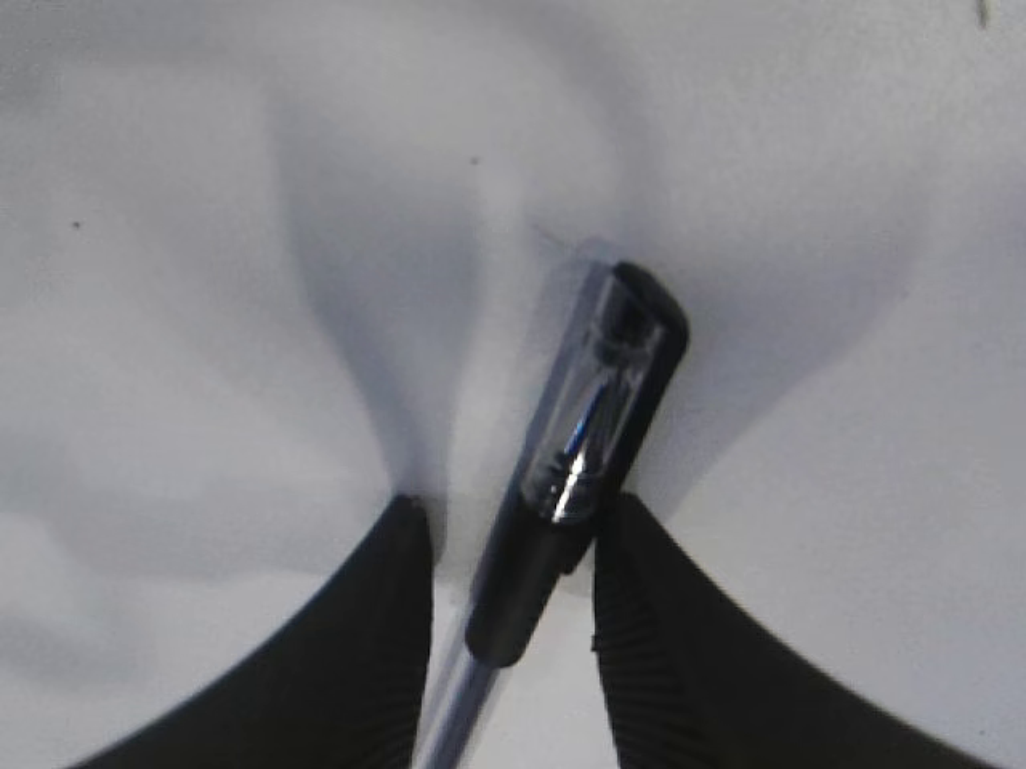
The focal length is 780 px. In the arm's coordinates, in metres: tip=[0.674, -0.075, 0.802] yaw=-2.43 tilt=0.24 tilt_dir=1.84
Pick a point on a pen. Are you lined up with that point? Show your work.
Pen: pixel (568, 481)
Spot straight below the gripper: (508, 520)
Error right in the image ≈ 0.009 m
Error up in the image ≈ 0.013 m
Image right, in the arm's axes = (cos(yaw), sin(yaw)) = (cos(-2.43), sin(-2.43)) = (-0.757, -0.653)
Image up, in the arm's axes = (-sin(yaw), cos(yaw)) = (0.653, -0.757)
Move = error right × image right + error up × image up = 0.009 × (-0.757, -0.653) + 0.013 × (0.653, -0.757) = (0.002, -0.016) m
Target = tip + move = (0.674, -0.075) + (0.002, -0.016) = (0.676, -0.091) m
Length of the move = √(0.002² + (-0.016)²) = 0.016 m
Lined up (within 0.02 m)? 0.016 < 0.02, so yes
